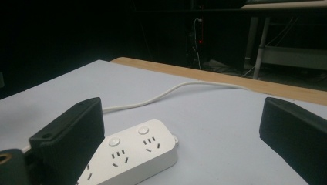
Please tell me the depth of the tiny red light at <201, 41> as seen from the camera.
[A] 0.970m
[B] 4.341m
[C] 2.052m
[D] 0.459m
[C]
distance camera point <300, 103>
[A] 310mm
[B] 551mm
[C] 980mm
[A]
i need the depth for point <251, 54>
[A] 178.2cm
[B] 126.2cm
[A]
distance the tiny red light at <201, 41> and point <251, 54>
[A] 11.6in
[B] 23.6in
[B]
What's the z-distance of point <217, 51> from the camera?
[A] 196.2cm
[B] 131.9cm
[A]
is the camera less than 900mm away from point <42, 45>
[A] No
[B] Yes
[B]
